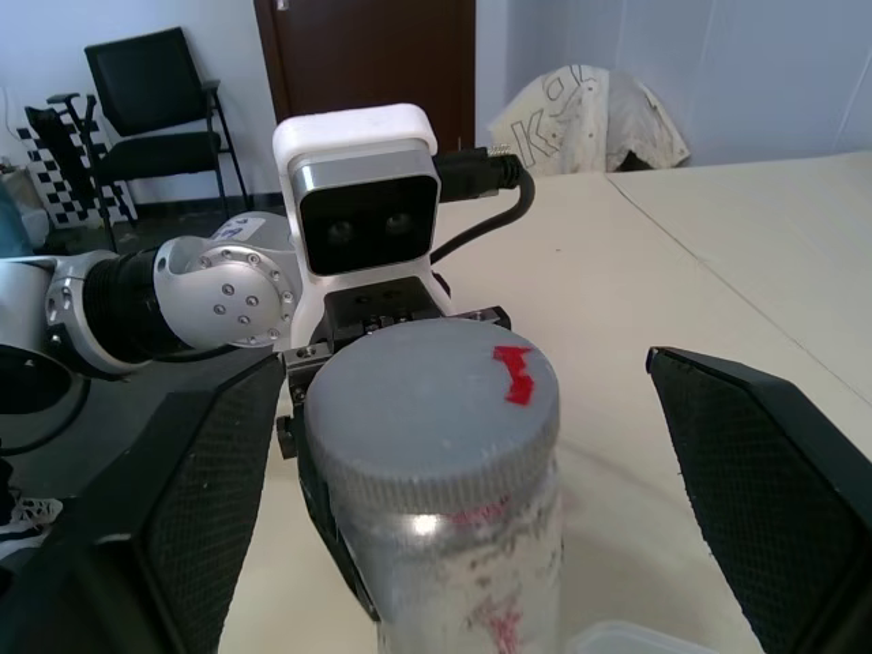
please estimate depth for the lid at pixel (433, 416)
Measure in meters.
0.089
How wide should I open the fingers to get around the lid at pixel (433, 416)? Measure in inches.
1.7
